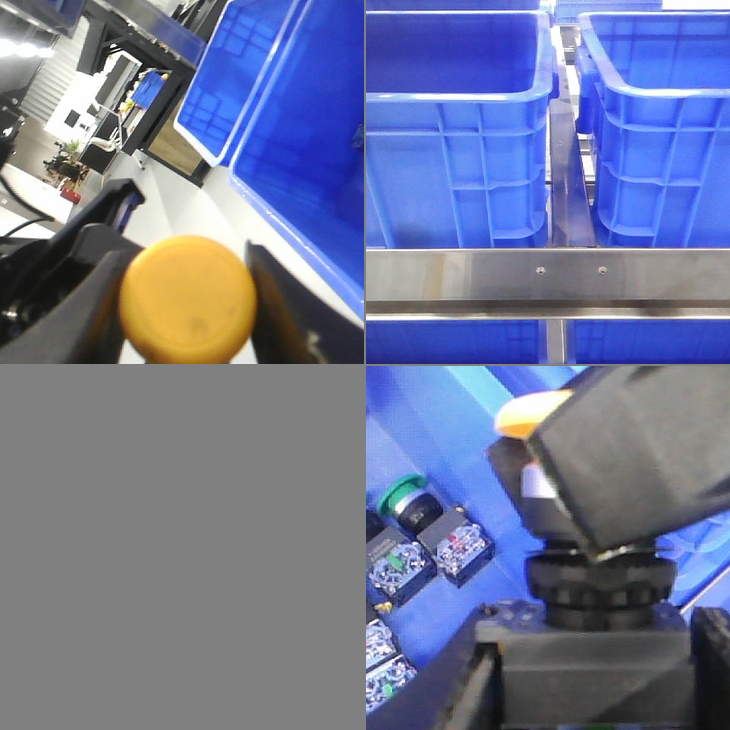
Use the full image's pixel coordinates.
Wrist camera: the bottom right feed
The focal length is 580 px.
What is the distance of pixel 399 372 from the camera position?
341 millimetres

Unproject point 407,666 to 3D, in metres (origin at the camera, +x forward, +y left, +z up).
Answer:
(0.356, 0.082, -0.069)

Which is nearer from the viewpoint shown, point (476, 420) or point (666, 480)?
point (666, 480)

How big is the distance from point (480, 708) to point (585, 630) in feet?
0.061

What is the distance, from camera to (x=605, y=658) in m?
0.085

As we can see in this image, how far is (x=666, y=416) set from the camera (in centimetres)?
7.9

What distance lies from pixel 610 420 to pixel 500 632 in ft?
0.115

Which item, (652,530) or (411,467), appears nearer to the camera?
(652,530)

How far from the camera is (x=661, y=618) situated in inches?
3.57

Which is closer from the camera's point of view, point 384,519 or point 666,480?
point 666,480

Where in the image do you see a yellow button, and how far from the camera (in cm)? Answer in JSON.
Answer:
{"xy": [594, 613], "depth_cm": 8.7}

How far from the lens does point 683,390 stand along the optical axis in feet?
0.261

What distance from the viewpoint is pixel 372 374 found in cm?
38.6

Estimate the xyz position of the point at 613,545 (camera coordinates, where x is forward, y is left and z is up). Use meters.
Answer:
(0.079, -0.009, 0.000)

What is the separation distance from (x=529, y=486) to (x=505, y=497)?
0.804ft

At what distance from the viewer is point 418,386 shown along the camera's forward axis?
13.02 inches

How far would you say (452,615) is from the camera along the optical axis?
15.65 inches
